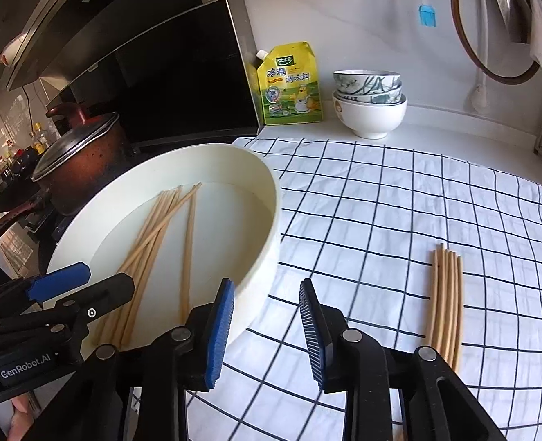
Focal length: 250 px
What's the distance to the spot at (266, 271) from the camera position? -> Estimated at 185 mm.
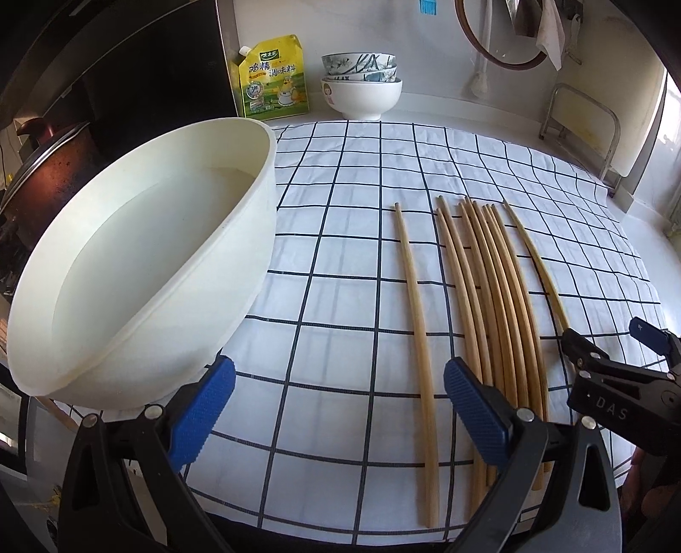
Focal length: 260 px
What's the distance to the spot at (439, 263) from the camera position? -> Estimated at 185 mm.
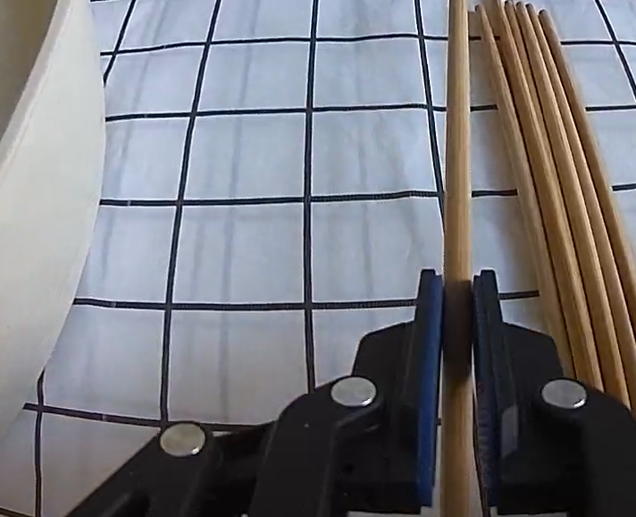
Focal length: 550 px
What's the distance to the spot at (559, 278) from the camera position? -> Estimated at 166 mm.
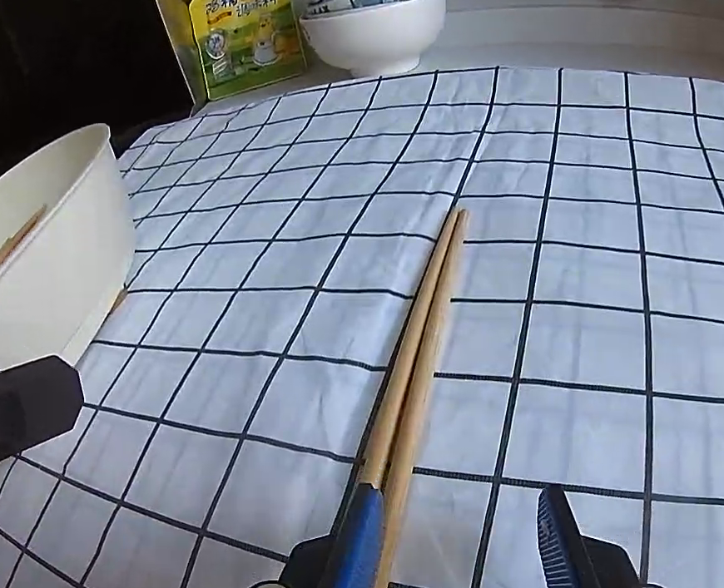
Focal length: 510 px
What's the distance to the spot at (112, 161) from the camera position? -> Estimated at 281 mm.
